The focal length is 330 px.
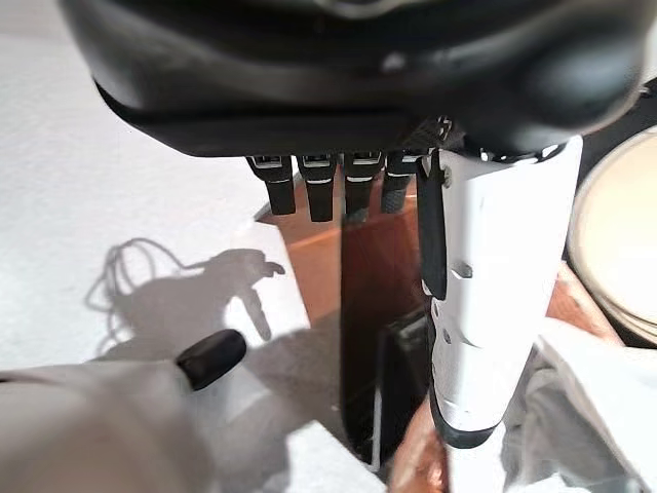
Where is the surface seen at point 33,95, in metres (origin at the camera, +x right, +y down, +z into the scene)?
(-0.482, -0.234, 0.520)

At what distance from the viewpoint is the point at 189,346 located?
511mm

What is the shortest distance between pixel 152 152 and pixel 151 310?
26.8cm

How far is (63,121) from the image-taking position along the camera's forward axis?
1.726 feet

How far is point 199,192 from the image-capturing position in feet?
1.895

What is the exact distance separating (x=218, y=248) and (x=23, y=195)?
28.2 cm

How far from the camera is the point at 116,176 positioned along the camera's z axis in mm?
534

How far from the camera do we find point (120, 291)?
1.627 ft

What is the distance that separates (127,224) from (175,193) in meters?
0.087

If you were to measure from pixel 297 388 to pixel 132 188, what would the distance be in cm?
42.8

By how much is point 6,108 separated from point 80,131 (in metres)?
0.102

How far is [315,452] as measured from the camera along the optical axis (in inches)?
21.19

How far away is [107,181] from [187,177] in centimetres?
11.8

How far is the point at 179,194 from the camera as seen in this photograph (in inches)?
22.18

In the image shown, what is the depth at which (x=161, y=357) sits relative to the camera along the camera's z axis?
49.4 cm

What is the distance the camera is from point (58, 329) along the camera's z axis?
45.8 cm

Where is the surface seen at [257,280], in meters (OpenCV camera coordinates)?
(-0.138, 0.069, 0.575)

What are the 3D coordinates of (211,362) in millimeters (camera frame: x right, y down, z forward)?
(-180, 174, 476)
